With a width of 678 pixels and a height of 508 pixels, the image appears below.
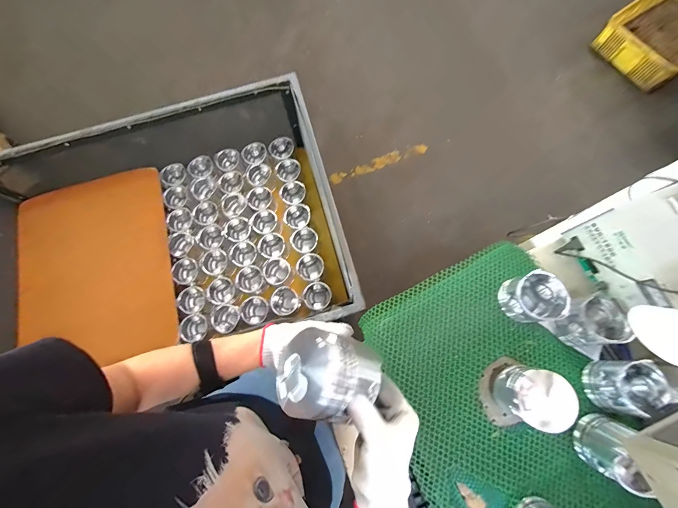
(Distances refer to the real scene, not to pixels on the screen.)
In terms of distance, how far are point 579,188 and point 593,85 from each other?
55.8cm

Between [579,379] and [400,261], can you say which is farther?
[400,261]

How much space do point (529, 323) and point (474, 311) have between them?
0.105 meters

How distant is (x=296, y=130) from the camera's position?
107.7 cm

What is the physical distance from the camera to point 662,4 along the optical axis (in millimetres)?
1571

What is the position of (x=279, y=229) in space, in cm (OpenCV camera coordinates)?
(-21.3, -8.9, 103.6)

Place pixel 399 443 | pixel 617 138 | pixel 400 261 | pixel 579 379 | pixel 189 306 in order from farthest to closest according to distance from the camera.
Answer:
1. pixel 617 138
2. pixel 400 261
3. pixel 189 306
4. pixel 579 379
5. pixel 399 443

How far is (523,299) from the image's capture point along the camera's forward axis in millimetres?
529

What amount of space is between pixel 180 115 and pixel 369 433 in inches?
38.40

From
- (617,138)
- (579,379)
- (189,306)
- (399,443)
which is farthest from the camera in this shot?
(617,138)

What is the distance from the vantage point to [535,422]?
1.489 feet

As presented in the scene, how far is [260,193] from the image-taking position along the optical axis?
3.382 feet

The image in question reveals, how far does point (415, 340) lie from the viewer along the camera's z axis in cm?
58.4

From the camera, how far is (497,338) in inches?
22.62

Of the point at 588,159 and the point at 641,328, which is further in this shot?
the point at 588,159

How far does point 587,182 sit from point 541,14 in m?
0.978

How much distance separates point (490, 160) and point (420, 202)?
86.5 centimetres

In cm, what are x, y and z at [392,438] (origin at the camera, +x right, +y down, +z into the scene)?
(5.4, 18.7, 29.3)

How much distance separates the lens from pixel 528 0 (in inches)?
62.72

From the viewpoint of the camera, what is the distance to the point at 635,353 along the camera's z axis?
0.550 meters

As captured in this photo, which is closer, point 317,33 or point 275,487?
point 275,487

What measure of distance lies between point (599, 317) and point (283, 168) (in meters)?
0.971

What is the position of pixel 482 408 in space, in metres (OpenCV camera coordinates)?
(0.269, 0.291, 0.542)
